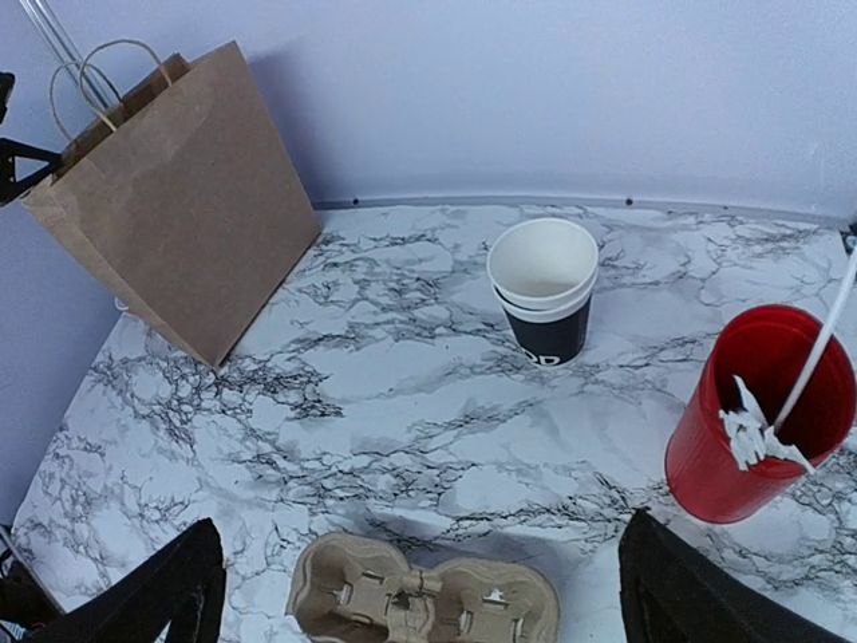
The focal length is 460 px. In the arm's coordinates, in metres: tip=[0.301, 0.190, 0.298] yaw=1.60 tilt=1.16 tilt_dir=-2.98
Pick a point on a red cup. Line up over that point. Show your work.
Red cup: at (763, 347)
Where the gripper would land: (524, 605)
Gap right in the picture ≈ 0.196 m
Gap up in the picture ≈ 0.124 m
Picture right, in the arm's axes = (cos(yaw), sin(yaw)) = (cos(1.60), sin(1.60)) = (-0.029, 1.000)
Picture up, in the arm's axes = (-sin(yaw), cos(yaw)) = (-1.000, -0.029)
Move = gap right × picture right + gap up × picture up = 0.196 × (-0.029, 1.000) + 0.124 × (-1.000, -0.029) = (-0.130, 0.192) m
Goal = tip + move = (0.301, 0.190) + (-0.130, 0.192) = (0.171, 0.382) m
Distance to move = √((-0.130)² + 0.192²) = 0.232 m
Already lined up (within 0.02 m)? 0.232 ≥ 0.02, so no
